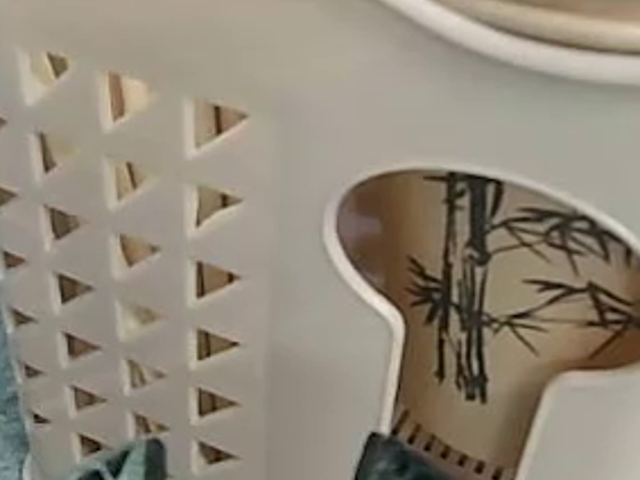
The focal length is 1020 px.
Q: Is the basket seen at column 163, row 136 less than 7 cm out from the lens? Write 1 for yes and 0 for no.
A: 0
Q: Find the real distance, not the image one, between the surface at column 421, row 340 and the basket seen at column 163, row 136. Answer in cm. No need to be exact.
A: Approx. 5 cm
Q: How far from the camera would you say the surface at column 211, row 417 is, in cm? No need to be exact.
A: Approx. 20 cm
